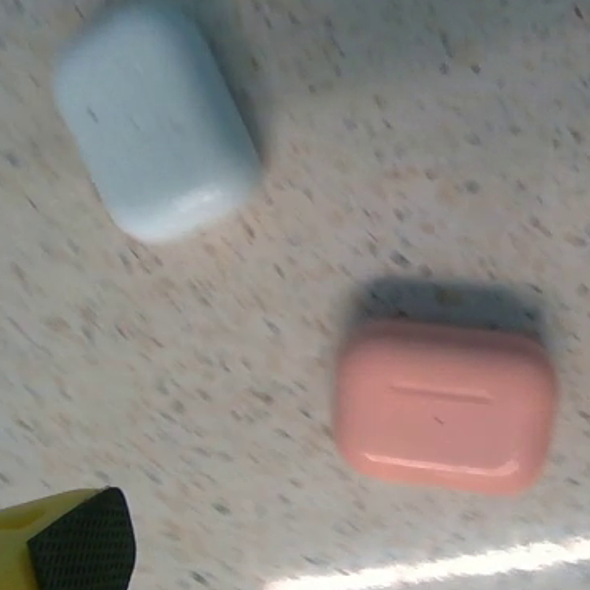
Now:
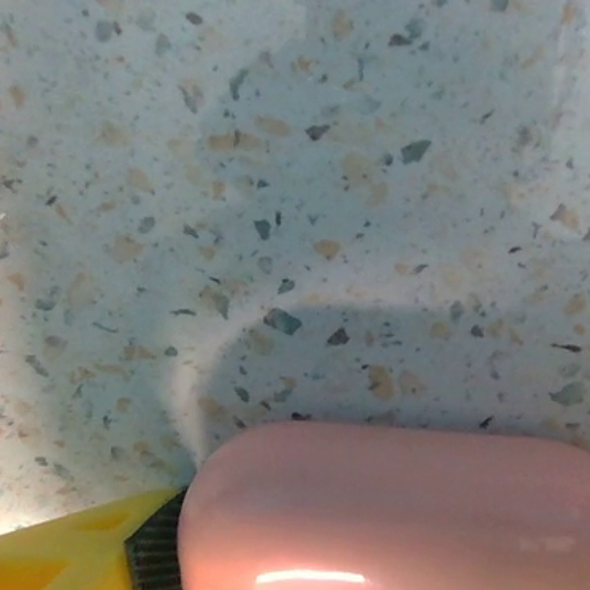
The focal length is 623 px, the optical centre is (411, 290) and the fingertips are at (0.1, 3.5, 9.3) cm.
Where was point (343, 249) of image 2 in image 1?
[435, 229]
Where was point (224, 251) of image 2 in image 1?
[381, 225]
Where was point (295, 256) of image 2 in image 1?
[413, 230]
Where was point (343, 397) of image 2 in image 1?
[424, 302]
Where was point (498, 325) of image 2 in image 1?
[501, 271]
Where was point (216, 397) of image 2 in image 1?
[361, 297]
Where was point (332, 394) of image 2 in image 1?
[419, 300]
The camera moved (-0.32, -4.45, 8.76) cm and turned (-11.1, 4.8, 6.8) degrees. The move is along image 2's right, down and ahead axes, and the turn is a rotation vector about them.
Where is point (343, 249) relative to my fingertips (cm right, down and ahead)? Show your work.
Match in image 1: (435, 229)
Lens distortion: small
With the camera's turn undone = (435, 229) rotated by (11.1, -4.8, -6.8) degrees = (368, 104)
Parallax in y = 104 - 249 = -145 px
Pixels from centre = 104 - 290 = -186 px
Depth = (focal length * move down - pixels from centre * move ahead) / parallax = (623 * (-4.45) - (-186) * 8.76) / (-145) = (-2772.35 - (-1629.36)) / (-145) = -1142.99 / (-145) = 7.9 cm
Right of the camera = (x - centre x) * depth / focal length = (343 - 411) * 7.9 / 623 = -0.9 cm
Down from the camera = (y - centre y) * depth / focal length = (249 - 290) * 7.9 / 623 = -0.5 cm
Offset = (right, down, depth) - fingertips = (-0.9, -0.5, 7.9) - (0.1, 3.5, 9.3) = (-1.0, -4.0, -1.4) cm
Between the fingers? no
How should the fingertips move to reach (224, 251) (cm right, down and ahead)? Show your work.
Match in image 1: (381, 225)
Lens distortion: small
With the camera's turn undone = (381, 225) rotated by (11.1, -4.8, -6.8) degrees = (311, 105)
Parallax in y = 105 - 251 = -146 px
Pixels from centre = 105 - 290 = -185 px
Depth = (focal length * move down - pixels from centre * move ahead) / parallax = (623 * (-4.45) - (-185) * 8.76) / (-146) = (-2772.35 - (-1620.6)) / (-146) = -1151.75 / (-146) = 7.9 cm
Right of the camera = (x - centre x) * depth / focal length = (224 - 411) * 7.9 / 623 = -2.4 cm
Down from the camera = (y - centre y) * depth / focal length = (251 - 290) * 7.9 / 623 = -0.5 cm
Offset = (right, down, depth) - fingertips = (-2.4, -0.5, 7.9) - (0.1, 3.5, 9.3) = (-2.5, -4.0, -1.4) cm
Between the fingers? no
